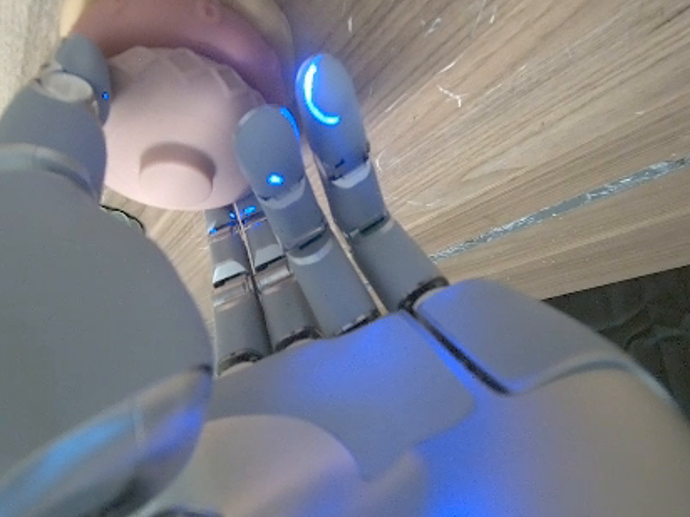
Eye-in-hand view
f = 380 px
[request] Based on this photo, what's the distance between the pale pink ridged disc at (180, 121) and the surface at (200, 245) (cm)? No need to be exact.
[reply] 23 cm
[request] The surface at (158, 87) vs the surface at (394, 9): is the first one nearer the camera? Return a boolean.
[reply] true
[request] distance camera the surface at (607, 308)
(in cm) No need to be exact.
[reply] 51 cm
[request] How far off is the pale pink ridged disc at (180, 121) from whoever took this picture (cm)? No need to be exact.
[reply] 11 cm
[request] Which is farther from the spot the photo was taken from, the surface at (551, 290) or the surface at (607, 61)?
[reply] the surface at (551, 290)
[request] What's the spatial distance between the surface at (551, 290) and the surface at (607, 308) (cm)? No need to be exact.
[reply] 6 cm
